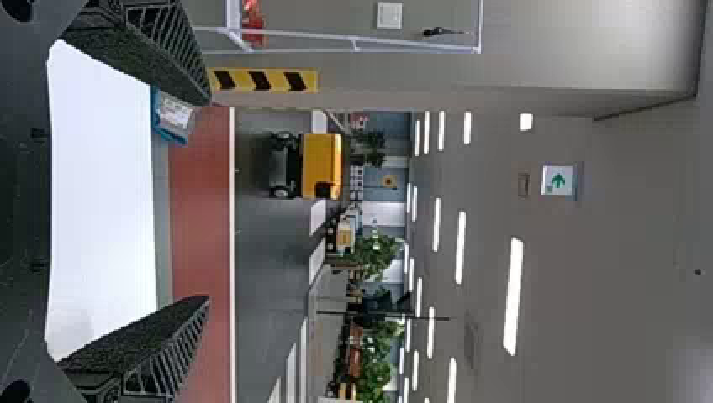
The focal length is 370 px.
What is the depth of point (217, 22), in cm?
182.1
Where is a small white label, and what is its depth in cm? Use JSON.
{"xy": [557, 173], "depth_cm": 279.2}
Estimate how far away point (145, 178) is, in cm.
49.2
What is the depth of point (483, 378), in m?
4.907
